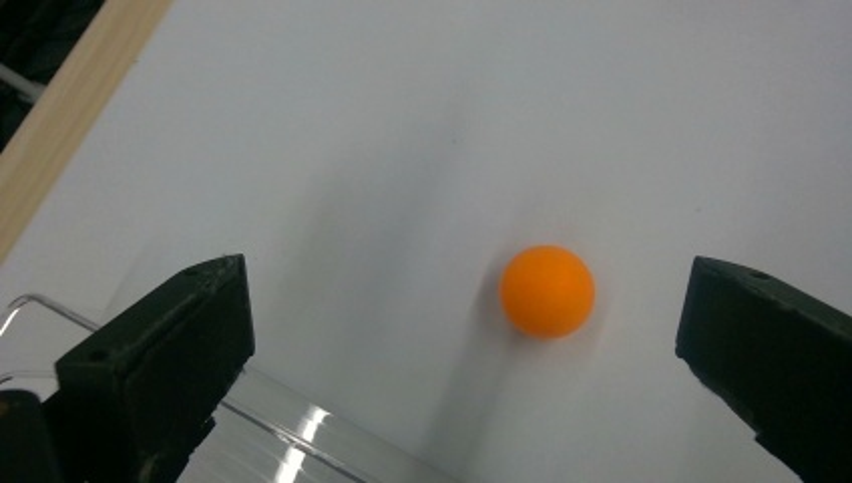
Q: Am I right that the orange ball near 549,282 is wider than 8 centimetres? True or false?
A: false
